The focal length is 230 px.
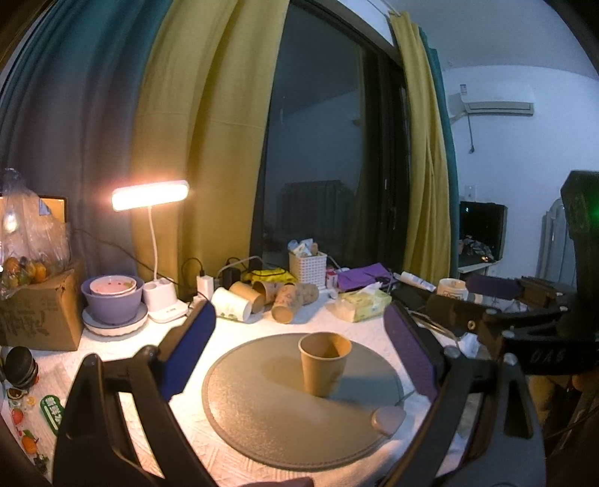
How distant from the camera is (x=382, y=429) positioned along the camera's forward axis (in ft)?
0.652

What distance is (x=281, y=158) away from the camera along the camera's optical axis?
785 millimetres

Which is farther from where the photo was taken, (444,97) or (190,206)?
(444,97)

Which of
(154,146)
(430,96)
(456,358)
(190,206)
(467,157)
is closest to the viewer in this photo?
(456,358)

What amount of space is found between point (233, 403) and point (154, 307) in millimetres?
334

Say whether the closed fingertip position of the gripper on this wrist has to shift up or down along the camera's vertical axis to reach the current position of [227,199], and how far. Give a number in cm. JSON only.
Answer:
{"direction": "up", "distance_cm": 15.1}

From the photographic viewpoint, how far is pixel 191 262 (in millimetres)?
560

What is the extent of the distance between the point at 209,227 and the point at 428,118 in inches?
51.02

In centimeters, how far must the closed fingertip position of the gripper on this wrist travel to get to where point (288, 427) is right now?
21.5

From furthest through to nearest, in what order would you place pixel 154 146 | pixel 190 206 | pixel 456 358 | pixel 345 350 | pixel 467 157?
pixel 467 157
pixel 190 206
pixel 154 146
pixel 345 350
pixel 456 358

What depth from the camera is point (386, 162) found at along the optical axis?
1174 millimetres

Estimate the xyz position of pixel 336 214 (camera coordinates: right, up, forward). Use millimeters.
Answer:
(183, 135, 1079)

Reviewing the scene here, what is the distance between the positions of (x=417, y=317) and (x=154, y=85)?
850mm

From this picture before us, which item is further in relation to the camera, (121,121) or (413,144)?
(413,144)

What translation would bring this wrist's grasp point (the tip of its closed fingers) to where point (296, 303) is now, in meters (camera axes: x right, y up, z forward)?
(-0.002, -0.110, 0.404)

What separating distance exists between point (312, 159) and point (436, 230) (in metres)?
0.793

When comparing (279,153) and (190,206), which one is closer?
(190,206)

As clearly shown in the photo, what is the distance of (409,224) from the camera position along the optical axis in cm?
115.0

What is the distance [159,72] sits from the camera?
0.354 meters

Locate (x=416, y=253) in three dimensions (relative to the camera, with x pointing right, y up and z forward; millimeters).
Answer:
(663, -61, 1159)

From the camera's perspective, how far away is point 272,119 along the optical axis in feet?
2.387

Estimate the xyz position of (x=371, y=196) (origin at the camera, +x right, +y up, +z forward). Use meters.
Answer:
(0.428, 0.264, 1.270)

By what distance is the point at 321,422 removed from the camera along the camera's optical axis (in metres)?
0.227

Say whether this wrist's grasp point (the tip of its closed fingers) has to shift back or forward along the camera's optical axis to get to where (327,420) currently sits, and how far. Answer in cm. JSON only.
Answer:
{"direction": "forward", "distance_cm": 10.0}

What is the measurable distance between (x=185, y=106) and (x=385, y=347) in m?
0.701

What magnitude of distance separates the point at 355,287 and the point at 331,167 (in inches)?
22.91

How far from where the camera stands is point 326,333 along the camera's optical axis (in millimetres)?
324
